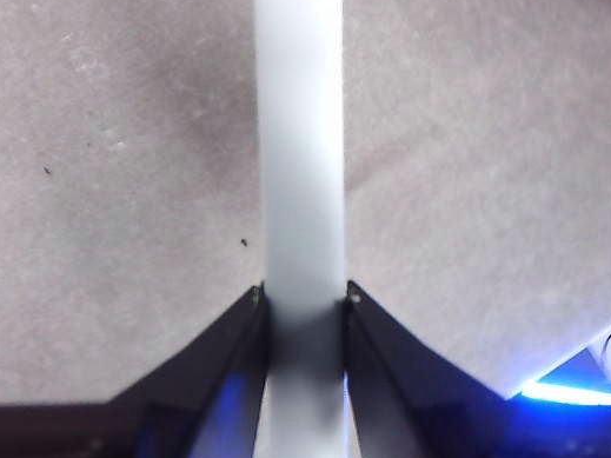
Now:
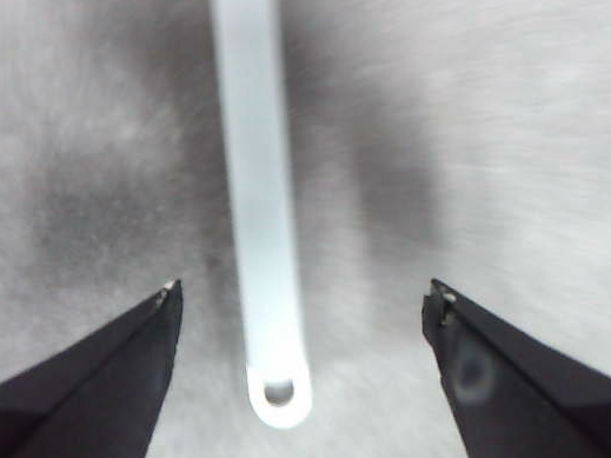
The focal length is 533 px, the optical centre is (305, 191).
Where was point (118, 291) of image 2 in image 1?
[222, 194]
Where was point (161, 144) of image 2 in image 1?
[216, 113]
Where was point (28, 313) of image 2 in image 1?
[183, 218]
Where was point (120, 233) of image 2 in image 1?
[213, 165]
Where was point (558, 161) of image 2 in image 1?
[443, 43]
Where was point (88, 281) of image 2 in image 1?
[206, 194]
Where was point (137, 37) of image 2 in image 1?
[183, 62]
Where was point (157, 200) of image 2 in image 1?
[225, 142]
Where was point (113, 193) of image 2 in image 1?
[201, 146]
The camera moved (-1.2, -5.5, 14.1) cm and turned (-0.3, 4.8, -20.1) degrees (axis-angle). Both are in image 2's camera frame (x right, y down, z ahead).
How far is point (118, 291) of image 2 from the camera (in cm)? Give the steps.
Same point in image 1: (222, 194)
Lens distortion: small
Without the rotation = (222, 194) rotated by (0.3, -4.8, 20.1) degrees = (181, 154)
Shift in y = 154 - 291 = -137 px
Pixels from centre = 154 - 191 = -37 px
Depth = (focal length × move down - pixels from centre × move ahead) / shift = (533 × (-5.5) - (-37) × 14.1) / (-137) = (-2931.5 - (-521.7)) / (-137) = -2409.8 / (-137) = 17.6 cm
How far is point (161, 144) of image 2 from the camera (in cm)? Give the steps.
Same point in image 1: (216, 113)
Lens distortion: small
Without the rotation = (216, 113) rotated by (0.3, -4.8, 20.1) degrees = (204, 75)
Shift in y = 75 - 144 = -69 px
Pixels from centre = 75 - 191 = -116 px
Depth = (focal length × move down - pixels from centre × move ahead) / shift = (533 × (-5.5) - (-116) × 14.1) / (-69) = (-2931.5 - (-1635.6)) / (-69) = -1295.9 / (-69) = 18.8 cm
